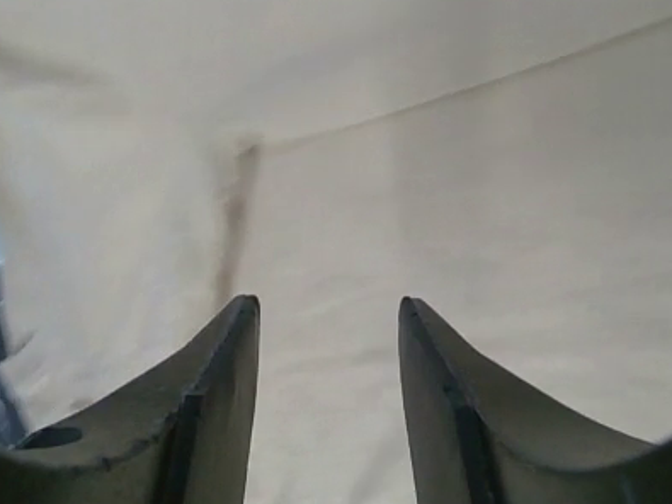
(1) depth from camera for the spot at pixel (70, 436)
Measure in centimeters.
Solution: approximately 7.6 cm
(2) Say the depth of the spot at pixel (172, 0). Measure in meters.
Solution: approximately 0.273 m
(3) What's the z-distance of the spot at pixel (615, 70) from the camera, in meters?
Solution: approximately 0.187 m
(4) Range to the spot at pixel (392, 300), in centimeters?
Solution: approximately 25.1 cm
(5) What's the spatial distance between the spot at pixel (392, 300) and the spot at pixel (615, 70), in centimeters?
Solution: approximately 11.1 cm
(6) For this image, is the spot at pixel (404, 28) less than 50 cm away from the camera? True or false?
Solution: true
